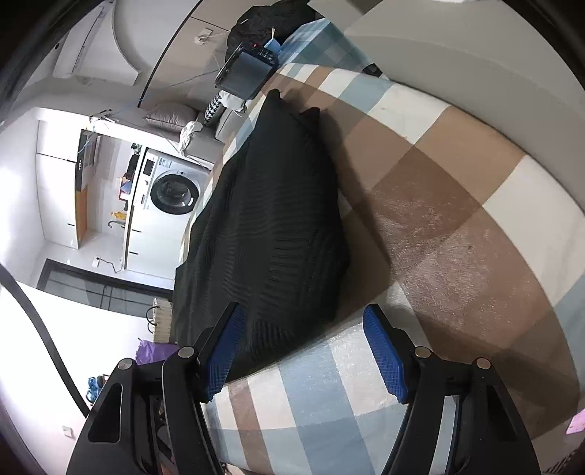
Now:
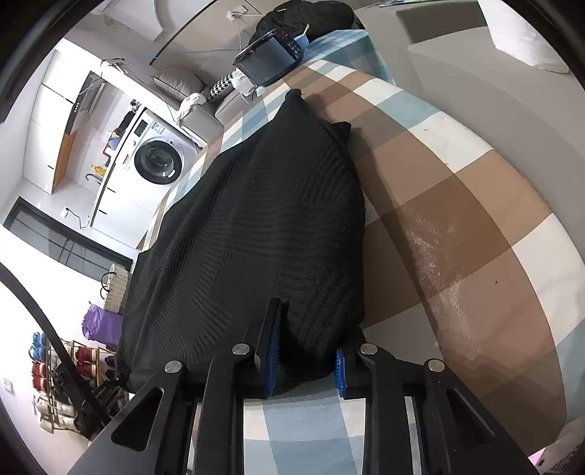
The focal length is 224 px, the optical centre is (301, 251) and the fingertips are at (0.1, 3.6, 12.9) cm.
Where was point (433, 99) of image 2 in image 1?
[388, 74]
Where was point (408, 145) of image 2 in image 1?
[370, 130]
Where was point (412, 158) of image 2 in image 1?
[374, 142]
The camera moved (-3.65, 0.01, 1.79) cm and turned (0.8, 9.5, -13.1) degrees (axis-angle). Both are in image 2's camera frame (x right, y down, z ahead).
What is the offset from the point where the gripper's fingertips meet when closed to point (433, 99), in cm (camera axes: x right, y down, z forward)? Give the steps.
In image 1: (388, 74)
Lens distortion: too large to triangulate
Estimated depth ≈ 14.6 cm
Right of the camera ≈ 12.3 cm
Down from the camera ≈ -14.2 cm
From the fingertips = (right, down, depth) - fingertips = (12.3, -14.2, 14.6) - (0.1, 3.6, 12.9) = (12.2, -17.8, 1.7) cm
Between the fingers? no
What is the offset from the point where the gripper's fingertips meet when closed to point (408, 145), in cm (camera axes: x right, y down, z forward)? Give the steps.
In image 1: (370, 130)
Lens distortion: too large to triangulate
Estimated depth ≈ 15.5 cm
Right of the camera ≈ 8.9 cm
Down from the camera ≈ -8.7 cm
From the fingertips = (right, down, depth) - fingertips = (8.9, -8.7, 15.5) - (0.1, 3.6, 12.9) = (8.8, -12.3, 2.6) cm
Between the fingers? no
